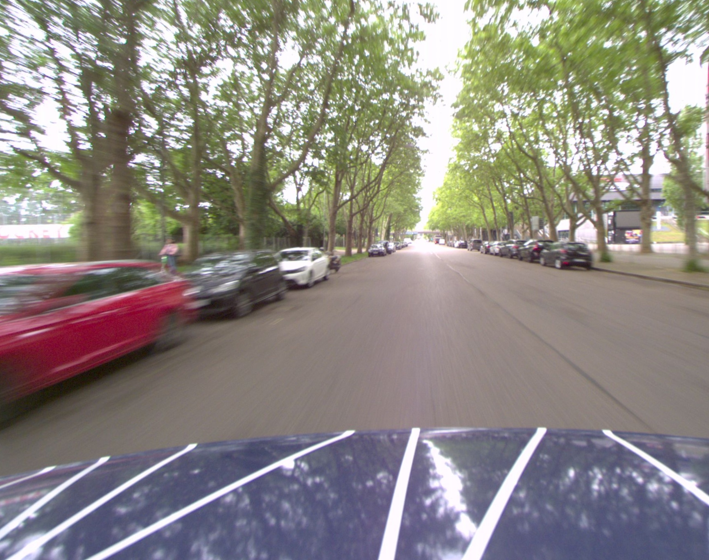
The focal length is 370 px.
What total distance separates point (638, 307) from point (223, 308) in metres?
9.92

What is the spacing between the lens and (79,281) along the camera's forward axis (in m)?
5.24

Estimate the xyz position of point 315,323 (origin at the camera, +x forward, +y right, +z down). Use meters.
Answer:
(8.29, -0.73, 0.88)

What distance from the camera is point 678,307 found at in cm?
850

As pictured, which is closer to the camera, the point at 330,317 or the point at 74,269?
the point at 330,317

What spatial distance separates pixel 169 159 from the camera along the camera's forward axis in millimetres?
25420

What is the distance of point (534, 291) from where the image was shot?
11.9 metres

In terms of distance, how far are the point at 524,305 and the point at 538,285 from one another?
15.2ft

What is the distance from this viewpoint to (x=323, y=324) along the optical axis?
8198 mm

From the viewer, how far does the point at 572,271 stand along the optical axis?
19.4 metres

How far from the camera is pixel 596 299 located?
32.5 feet

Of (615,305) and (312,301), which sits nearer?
(615,305)

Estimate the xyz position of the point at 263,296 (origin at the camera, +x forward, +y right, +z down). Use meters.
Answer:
(9.98, -2.16, 0.36)

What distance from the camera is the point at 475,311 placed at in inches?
348

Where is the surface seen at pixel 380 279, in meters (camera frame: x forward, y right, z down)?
(16.38, 1.28, -0.05)

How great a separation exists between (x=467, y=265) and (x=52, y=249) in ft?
73.2

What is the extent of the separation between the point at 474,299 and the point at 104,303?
8.41 metres

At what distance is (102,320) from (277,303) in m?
5.97

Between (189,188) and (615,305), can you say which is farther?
(189,188)

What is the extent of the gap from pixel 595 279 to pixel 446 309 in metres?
9.98

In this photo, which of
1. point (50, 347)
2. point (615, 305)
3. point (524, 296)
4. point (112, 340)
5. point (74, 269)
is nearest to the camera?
point (50, 347)

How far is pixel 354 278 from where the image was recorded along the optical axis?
17.3 m

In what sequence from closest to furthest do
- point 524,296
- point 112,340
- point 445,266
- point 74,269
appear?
1. point 112,340
2. point 524,296
3. point 74,269
4. point 445,266
